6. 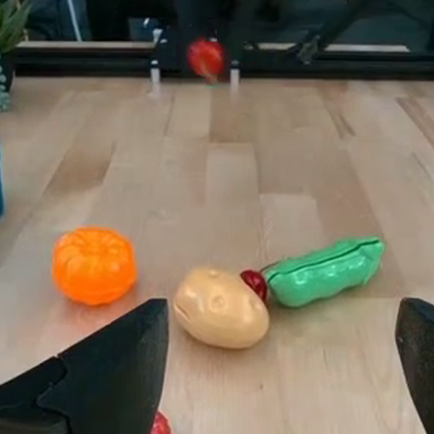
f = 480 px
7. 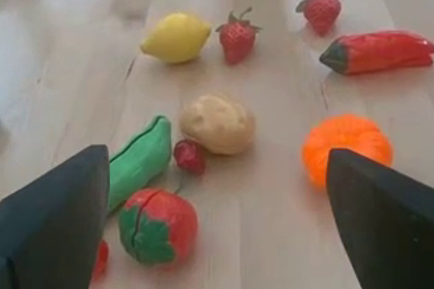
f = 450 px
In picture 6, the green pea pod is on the right.
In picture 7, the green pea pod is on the left.
